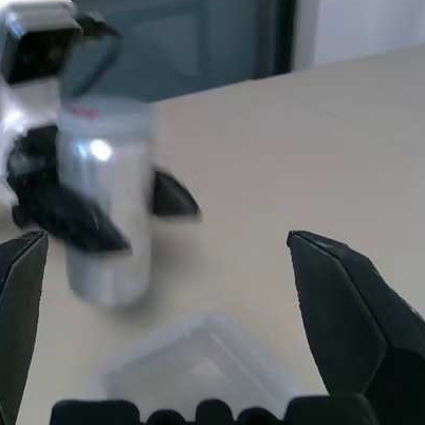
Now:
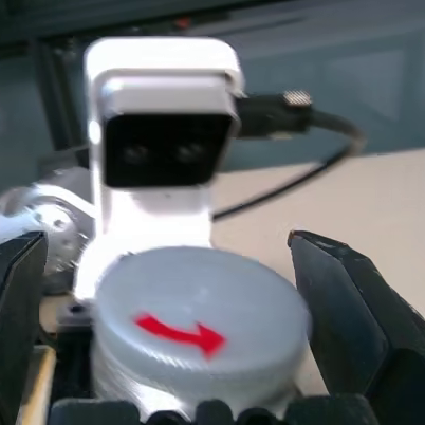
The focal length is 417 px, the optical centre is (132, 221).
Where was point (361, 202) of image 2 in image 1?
[169, 133]
